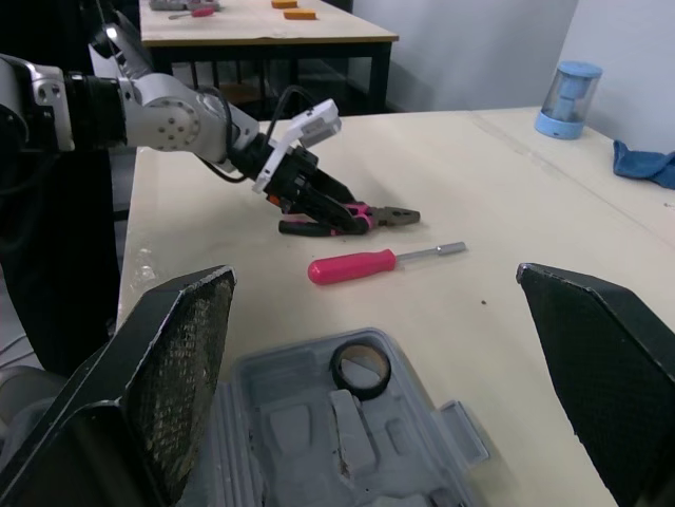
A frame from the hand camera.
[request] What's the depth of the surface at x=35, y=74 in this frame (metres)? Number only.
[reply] 0.301
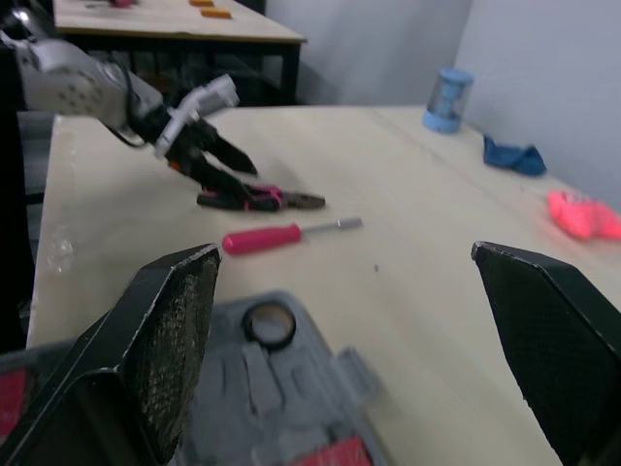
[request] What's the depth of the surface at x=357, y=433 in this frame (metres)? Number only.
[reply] 0.246
